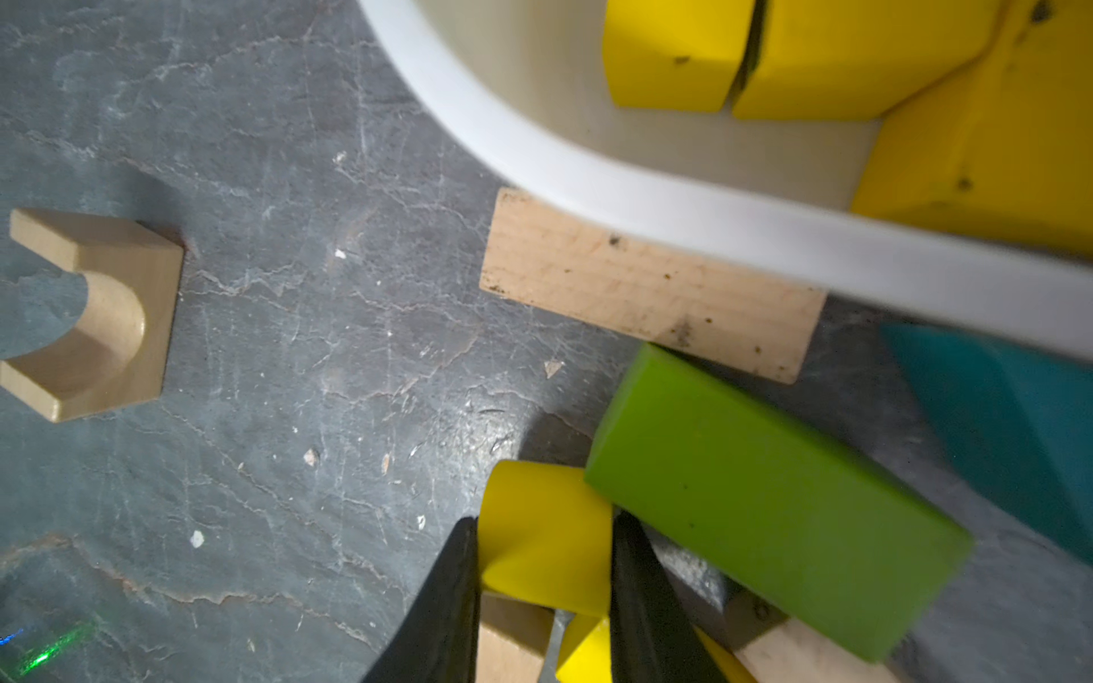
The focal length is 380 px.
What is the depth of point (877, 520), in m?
0.067
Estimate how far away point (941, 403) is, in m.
0.079
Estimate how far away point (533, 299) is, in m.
0.095
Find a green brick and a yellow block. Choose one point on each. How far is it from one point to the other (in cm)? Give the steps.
Green brick: at (757, 492), depth ≈ 7.2 cm
Yellow block: at (673, 46), depth ≈ 6.6 cm
Gap in the image plane ≈ 7.6 cm
Depth gap = 7.2 − 6.6 = 0.6 cm
Distance = √(gap in the image plane² + depth gap²) = √(7.6² + 0.6²) = 7.6 cm
